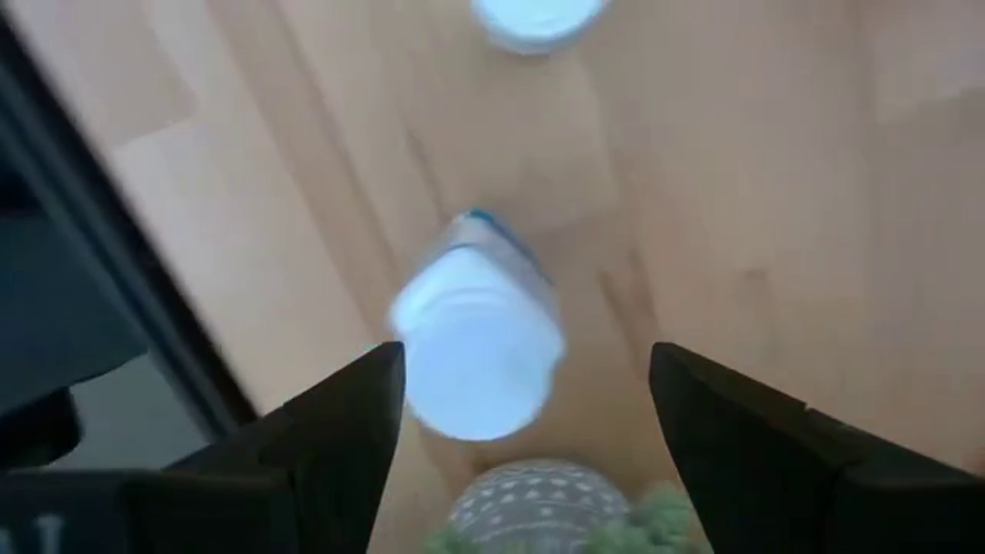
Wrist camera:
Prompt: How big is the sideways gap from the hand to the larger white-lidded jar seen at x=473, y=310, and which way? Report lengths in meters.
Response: 0.016 meters to the left

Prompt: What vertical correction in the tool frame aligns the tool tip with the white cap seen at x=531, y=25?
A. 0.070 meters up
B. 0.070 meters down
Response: A.

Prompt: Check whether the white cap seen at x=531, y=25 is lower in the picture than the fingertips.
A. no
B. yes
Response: A.

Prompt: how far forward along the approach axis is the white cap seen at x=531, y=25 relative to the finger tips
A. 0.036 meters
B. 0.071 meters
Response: A.

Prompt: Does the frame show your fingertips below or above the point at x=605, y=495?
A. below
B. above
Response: B.

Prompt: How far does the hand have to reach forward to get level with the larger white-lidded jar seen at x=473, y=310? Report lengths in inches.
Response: 0.5 inches

